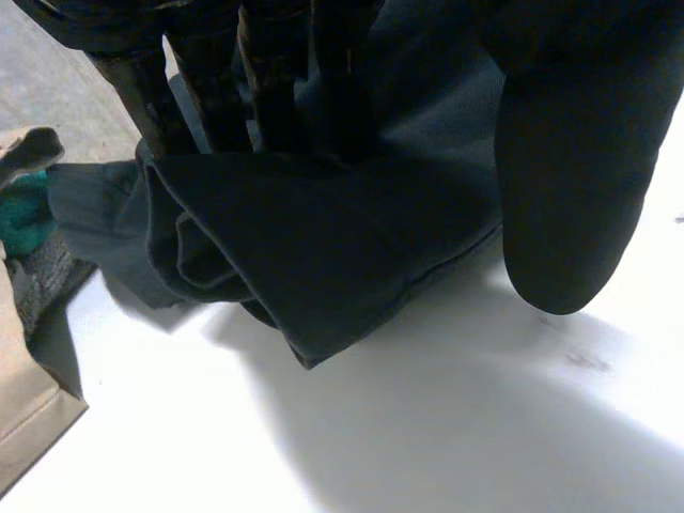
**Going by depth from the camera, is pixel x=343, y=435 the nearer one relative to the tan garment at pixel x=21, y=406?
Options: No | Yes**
Yes

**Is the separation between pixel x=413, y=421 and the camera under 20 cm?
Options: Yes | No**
Yes

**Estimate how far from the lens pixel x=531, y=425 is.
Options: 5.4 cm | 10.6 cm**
10.6 cm

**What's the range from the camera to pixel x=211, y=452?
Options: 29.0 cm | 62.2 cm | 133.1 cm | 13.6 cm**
13.6 cm

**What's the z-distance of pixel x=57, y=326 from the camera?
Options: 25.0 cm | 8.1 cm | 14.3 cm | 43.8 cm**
25.0 cm

